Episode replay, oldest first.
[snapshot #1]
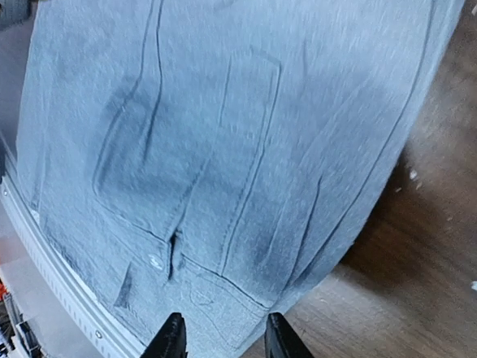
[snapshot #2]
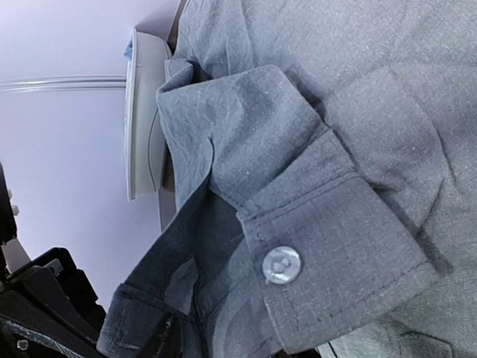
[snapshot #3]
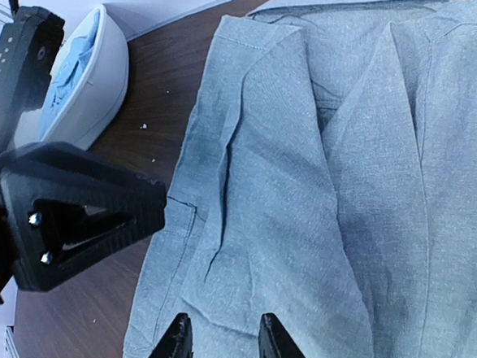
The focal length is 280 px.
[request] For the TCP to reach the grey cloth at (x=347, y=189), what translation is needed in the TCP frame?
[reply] 67 mm right; 25 mm up; 64 mm forward
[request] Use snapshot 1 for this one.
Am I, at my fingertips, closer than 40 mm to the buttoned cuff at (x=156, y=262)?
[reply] no
